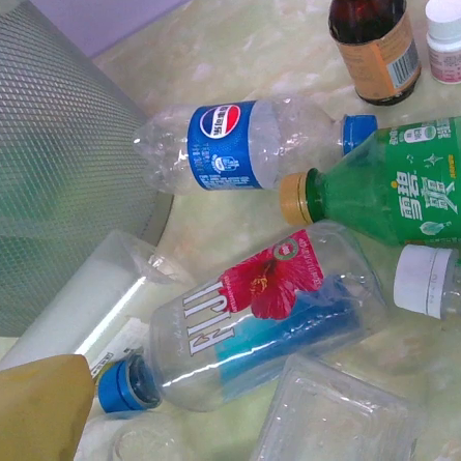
lateral gap from the fingertips to the orange-capped vial (metres; count right as positive)	+0.043
lateral gap from the fingertips to the yellow-capped green bottle seen at (457, 178) (metres; count right as positive)	+0.071
lateral gap from the fingertips to the blue-capped bottle seen at (240, 144) (metres; count right as positive)	-0.027
the blue-capped bottle seen at (240, 144) depth (from camera) (metres)	0.236
remaining stroke from fingertips to the orange-capped vial (metres)	0.166
